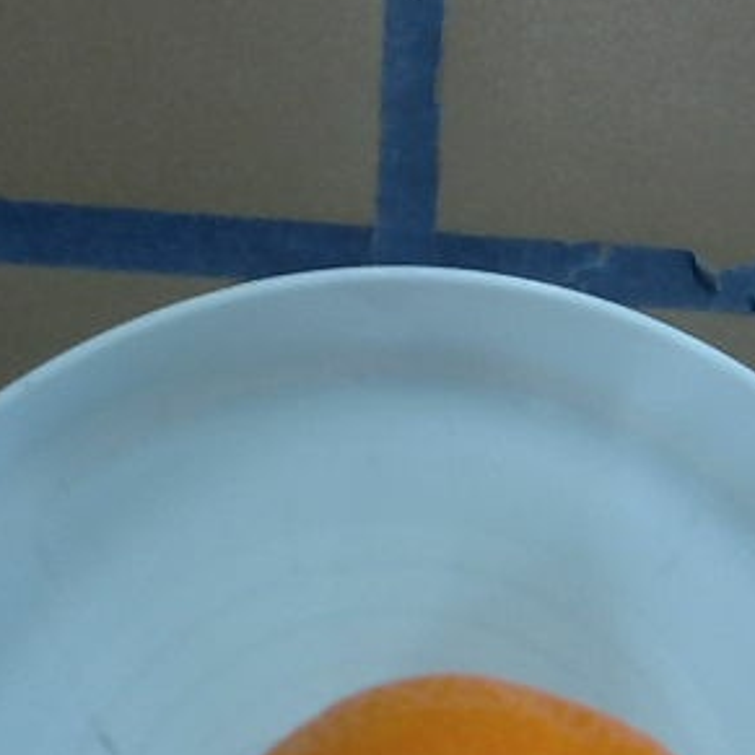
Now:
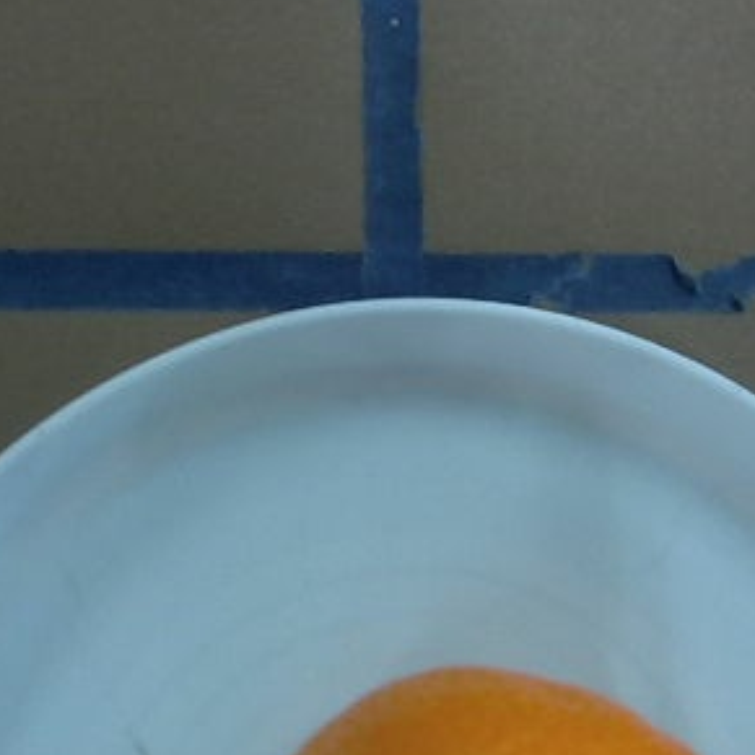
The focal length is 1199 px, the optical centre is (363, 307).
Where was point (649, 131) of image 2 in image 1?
[675, 122]
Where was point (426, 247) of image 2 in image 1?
[439, 226]
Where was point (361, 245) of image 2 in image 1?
[372, 218]
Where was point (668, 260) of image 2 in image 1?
[688, 256]
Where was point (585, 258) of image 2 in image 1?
[603, 248]
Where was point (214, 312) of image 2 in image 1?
[213, 277]
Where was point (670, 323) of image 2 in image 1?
[690, 318]
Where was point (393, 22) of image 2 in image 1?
out of view
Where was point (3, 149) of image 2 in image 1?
[1, 94]
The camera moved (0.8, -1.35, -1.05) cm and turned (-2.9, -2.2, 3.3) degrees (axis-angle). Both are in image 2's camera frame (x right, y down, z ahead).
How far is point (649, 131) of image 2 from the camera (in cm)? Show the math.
Same point in image 1: (675, 122)
Lens distortion: small
Corrected for the turn = (675, 122) rotated by (2.9, 2.2, -3.3) degrees = (715, 38)
Disparity in y = 38 - 131 = -93 px
Pixels from centre = 38 - 307 = -269 px
Depth = (focal length × move down - pixels from centre × move ahead) / disparity = (1199 × (-1.35) - (-269) × (-1.05)) / (-93) = (-1618.65 - 282.45) / (-93) = -1901.1 / (-93) = 20.4 cm
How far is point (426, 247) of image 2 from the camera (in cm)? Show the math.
Same point in image 1: (439, 226)
Lens distortion: small
Corrected for the turn = (439, 226) rotated by (2.9, 2.2, -3.3) degrees = (479, 159)
Disparity in y = 159 - 247 = -88 px
Pixels from centre = 159 - 307 = -148 px
Depth = (focal length × move down - pixels from centre × move ahead) / disparity = (1199 × (-1.35) - (-148) × (-1.05)) / (-88) = (-1618.65 - 155.4) / (-88) = -1774.05 / (-88) = 20.2 cm
